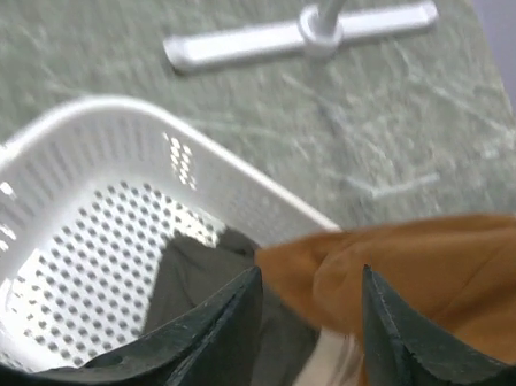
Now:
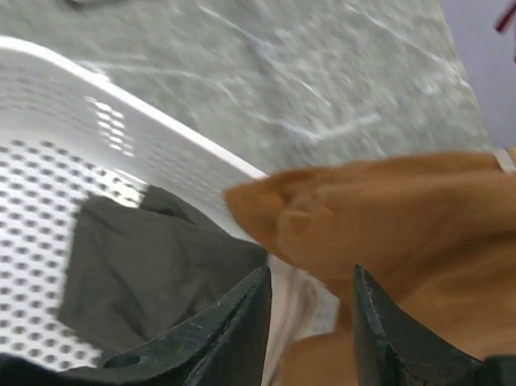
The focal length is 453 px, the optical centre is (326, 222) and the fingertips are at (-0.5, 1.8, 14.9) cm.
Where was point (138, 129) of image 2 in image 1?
[225, 177]
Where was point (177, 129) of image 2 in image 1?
[259, 178]
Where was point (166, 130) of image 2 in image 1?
[249, 179]
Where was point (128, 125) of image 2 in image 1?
[217, 174]
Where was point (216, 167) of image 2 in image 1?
[288, 214]
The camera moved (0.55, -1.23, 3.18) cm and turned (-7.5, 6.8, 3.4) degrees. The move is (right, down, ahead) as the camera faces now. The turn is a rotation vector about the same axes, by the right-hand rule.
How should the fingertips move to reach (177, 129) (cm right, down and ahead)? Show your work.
Match in image 1: (259, 178)
Lens distortion: small, but the parallax is too slight for a reliable depth
Depth by eye ≈ 34.1 cm
Right of the camera = (x − centre x) × depth ÷ focal length = (177 − 326) × 34.1 ÷ 453 = -11.2 cm
Down from the camera = (y − centre y) × depth ÷ focal length = (129 − 222) × 34.1 ÷ 453 = -7.0 cm
Offset = (right, down, depth) − fingertips = (-11.2, -7.0, 34.1) − (-0.5, 1.8, 14.9) = (-10.7, -8.8, 19.2) cm
Would closing now pinch that exact spot? no
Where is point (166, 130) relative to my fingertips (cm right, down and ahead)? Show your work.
Match in image 1: (249, 179)
Lens distortion: small, but the parallax is too slight for a reliable depth
Depth by eye ≈ 34.2 cm
Right of the camera = (x − centre x) × depth ÷ focal length = (166 − 326) × 34.2 ÷ 453 = -12.1 cm
Down from the camera = (y − centre y) × depth ÷ focal length = (130 − 222) × 34.2 ÷ 453 = -6.9 cm
Offset = (right, down, depth) − fingertips = (-12.1, -6.9, 34.2) − (-0.5, 1.8, 14.9) = (-11.6, -8.7, 19.3) cm
Would closing now pinch that exact spot? no
